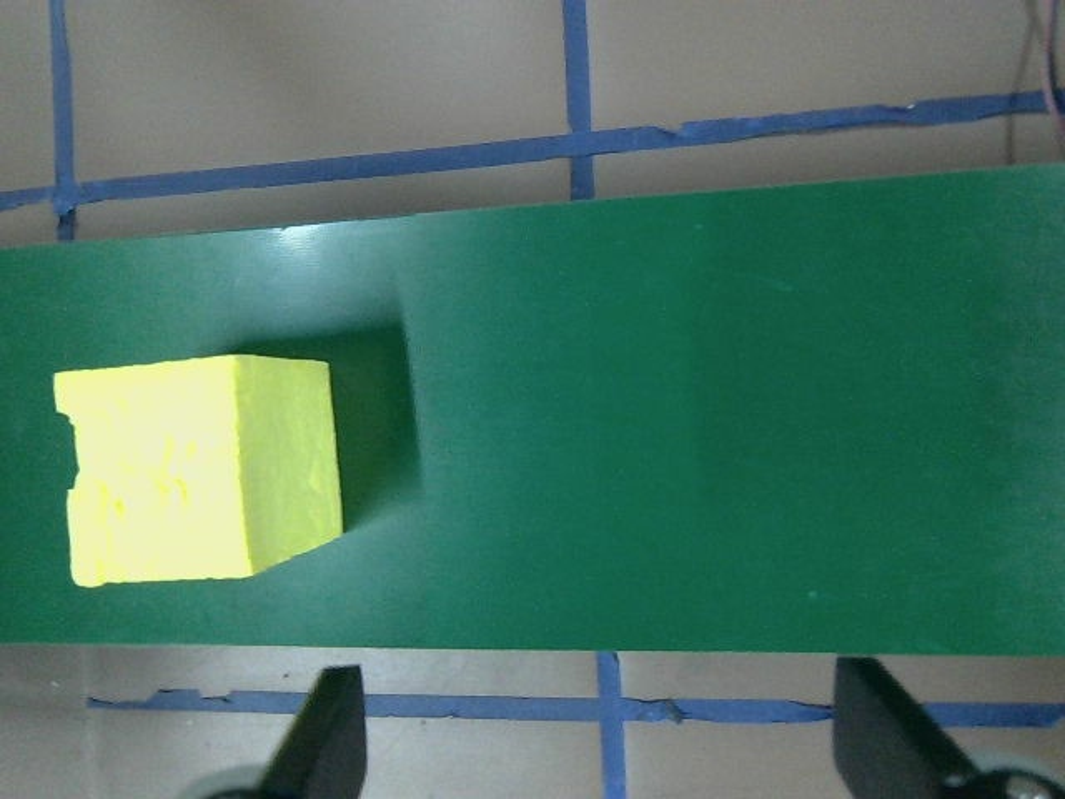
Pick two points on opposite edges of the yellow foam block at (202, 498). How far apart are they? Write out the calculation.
Real size: about 6.2 cm
Edge pixels: (189, 359), (210, 576)
Size in pixels = sqrt((210 - 189)^2 + (576 - 359)^2) = 218 px
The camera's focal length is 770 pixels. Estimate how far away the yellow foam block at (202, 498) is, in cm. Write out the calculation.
Distance = focal length * real size / size in pixels = 770 * 6.2 / 218 = 21.9 cm
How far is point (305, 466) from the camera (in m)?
0.246
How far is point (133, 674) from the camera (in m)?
0.360
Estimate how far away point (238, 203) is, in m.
0.341
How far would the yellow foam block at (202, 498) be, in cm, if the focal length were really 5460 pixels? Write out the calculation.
Distance = focal length * real size / size in pixels = 5460 * 6.2 / 218 = 155.3 cm
